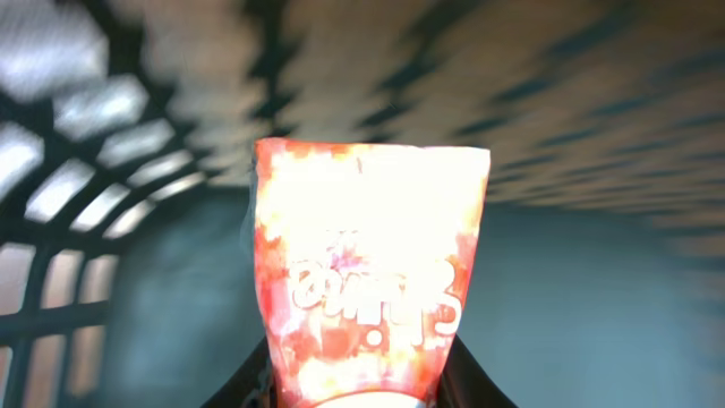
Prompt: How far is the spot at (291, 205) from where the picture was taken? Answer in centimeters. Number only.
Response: 6.8

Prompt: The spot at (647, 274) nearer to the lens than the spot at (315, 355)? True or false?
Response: False

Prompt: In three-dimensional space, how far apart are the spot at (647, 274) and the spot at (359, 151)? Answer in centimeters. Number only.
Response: 25.5

